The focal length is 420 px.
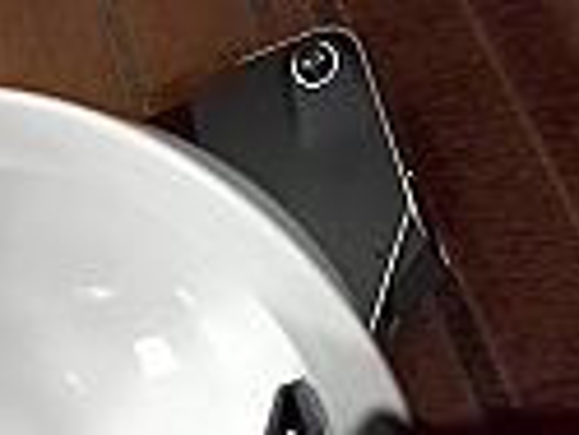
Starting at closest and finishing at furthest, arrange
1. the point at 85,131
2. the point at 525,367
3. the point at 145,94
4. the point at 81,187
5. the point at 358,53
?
the point at 85,131 < the point at 81,187 < the point at 358,53 < the point at 525,367 < the point at 145,94

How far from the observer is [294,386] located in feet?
0.399

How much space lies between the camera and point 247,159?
0.517m

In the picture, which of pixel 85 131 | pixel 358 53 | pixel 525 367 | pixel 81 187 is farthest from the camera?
pixel 525 367

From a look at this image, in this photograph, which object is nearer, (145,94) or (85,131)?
(85,131)

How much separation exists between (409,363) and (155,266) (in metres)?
0.653

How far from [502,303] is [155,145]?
69.6cm

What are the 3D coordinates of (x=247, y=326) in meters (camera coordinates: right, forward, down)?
(-0.015, 0.151, 0.040)

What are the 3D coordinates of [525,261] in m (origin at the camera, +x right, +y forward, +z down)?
(0.365, 0.674, 0.069)

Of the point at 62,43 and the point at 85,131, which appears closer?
the point at 85,131

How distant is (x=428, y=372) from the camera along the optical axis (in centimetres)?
69.8

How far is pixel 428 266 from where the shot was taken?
0.465 metres

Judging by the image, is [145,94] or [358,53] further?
[145,94]

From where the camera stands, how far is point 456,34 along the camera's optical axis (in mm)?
723

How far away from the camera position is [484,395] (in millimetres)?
675

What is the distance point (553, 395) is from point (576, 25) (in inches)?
22.47

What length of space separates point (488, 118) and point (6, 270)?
0.723 m

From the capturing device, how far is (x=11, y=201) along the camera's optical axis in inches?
5.42

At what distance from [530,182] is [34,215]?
2.342 ft

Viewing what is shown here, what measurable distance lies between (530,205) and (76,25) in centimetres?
104.9

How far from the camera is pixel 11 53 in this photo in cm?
105.3

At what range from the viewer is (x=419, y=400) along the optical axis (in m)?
0.700

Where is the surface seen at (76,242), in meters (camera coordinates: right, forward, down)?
(-0.076, 0.145, 0.009)
